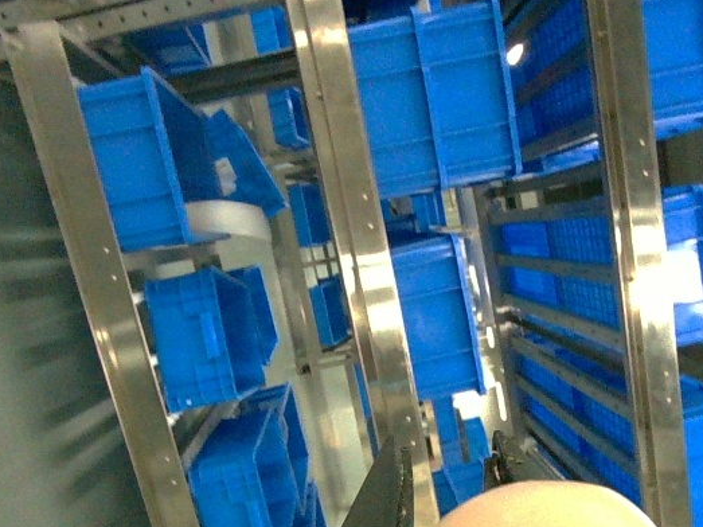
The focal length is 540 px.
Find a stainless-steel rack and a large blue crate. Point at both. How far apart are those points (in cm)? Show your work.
Stainless-steel rack: pixel (42, 34), depth ≈ 103.0 cm
Large blue crate: pixel (149, 140), depth ≈ 107.0 cm
Offset in the image plane ≈ 27.0 cm
Depth offset = 107.0 - 103.0 = 4.0 cm
Distance = √(offset in the image plane² + depth offset²) = √(27.0² + 4.0²) = 27.3 cm
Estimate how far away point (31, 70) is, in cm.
103.0
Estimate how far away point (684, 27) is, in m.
1.100
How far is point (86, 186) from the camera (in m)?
1.065
